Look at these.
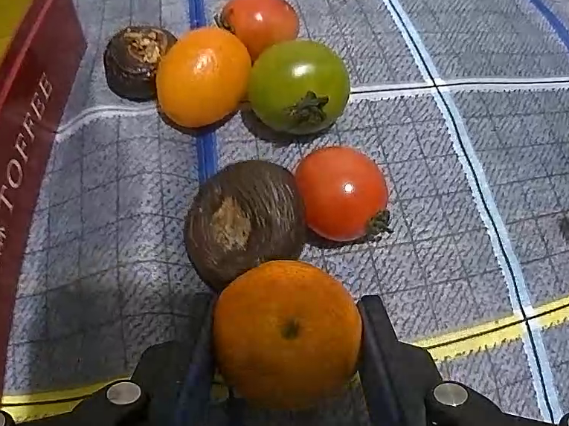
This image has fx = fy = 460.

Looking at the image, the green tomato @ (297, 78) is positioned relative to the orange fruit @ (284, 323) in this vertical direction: up.
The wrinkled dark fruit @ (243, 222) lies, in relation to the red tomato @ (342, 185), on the left side of it in the image.
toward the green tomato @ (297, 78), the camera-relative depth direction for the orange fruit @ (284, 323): farther
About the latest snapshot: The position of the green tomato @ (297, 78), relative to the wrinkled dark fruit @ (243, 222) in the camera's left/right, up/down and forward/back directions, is 2 centimetres right, 5 centimetres up and 2 centimetres forward.
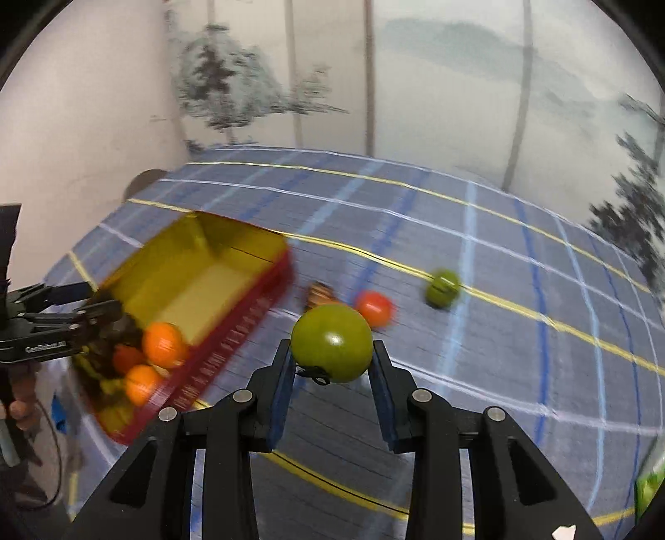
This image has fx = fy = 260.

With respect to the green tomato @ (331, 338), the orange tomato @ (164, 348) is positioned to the left in the frame.
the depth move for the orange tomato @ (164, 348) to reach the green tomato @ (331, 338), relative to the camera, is closer
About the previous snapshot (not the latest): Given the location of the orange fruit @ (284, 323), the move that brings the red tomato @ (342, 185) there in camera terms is 2 centimetres left, 3 centimetres down and 4 centimetres back.
